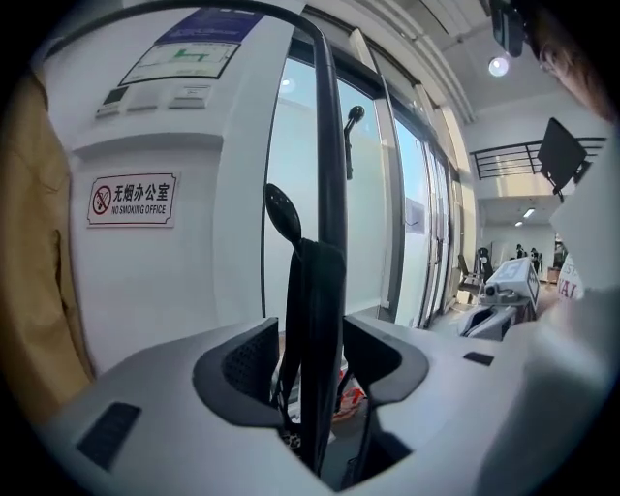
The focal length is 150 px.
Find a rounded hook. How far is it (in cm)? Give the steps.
Position in the image: (282, 210)
Edge pixels: (268, 184), (300, 248)
Size in pixels = sqrt((300 - 268)**2 + (248 - 184)**2) = 72 px
Actual size ~ 4.9 cm
Depth = focal length * actual size / size in pixels = 150 * 4.9 / 72 = 10.2 cm
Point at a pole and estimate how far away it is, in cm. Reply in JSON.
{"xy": [331, 146], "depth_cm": 10.6}
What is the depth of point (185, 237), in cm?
24.5
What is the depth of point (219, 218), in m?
0.245
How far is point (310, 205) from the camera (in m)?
0.723
